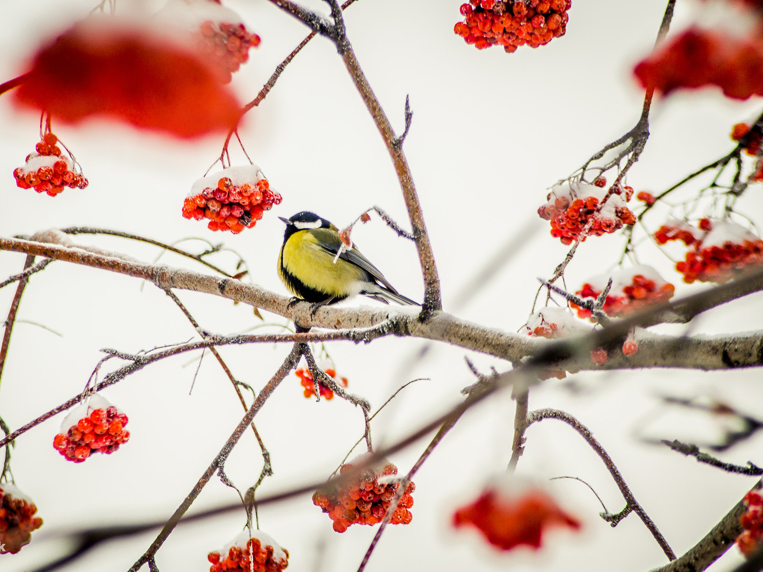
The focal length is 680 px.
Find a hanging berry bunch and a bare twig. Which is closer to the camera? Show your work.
Hanging berry bunch: pixel (513, 514), depth ≈ 43.0 cm
Bare twig: pixel (611, 469), depth ≈ 57.2 cm
Depths: 43.0 < 57.2
Closer to the camera: hanging berry bunch
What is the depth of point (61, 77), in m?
0.272
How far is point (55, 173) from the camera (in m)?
0.608
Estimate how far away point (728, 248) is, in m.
0.512
